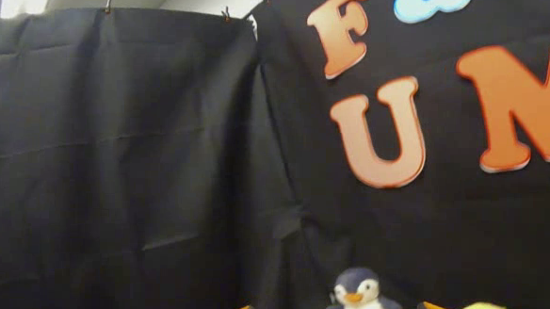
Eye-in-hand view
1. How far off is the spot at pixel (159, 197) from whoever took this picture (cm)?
92.4 centimeters
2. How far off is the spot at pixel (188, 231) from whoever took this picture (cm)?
93.7 centimeters
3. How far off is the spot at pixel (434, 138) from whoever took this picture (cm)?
69.2 centimeters
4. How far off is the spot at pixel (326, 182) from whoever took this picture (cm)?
103.0 centimeters
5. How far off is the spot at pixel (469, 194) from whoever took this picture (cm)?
62.0 centimeters
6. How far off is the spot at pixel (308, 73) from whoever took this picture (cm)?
106.2 centimeters
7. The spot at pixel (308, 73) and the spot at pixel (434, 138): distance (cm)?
54.4 centimeters
